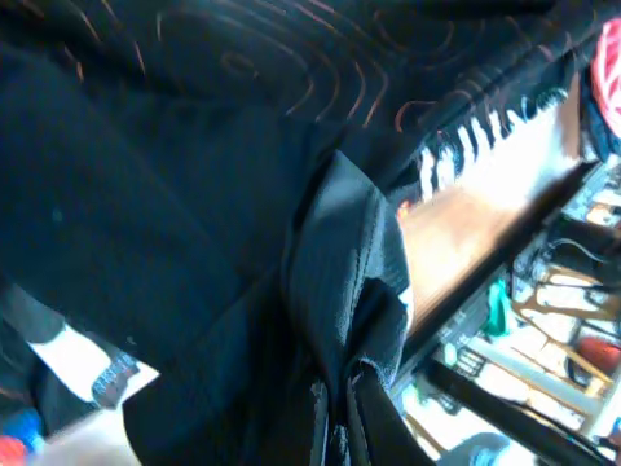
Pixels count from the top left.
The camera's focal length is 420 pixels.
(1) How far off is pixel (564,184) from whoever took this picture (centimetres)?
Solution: 55.3cm
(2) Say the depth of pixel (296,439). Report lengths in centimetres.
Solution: 6.1cm
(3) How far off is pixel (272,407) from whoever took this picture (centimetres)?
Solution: 10.4cm
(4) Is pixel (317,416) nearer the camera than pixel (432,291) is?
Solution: Yes
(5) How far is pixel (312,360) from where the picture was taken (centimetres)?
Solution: 9.3cm
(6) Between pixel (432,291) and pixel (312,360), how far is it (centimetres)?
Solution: 33.7cm
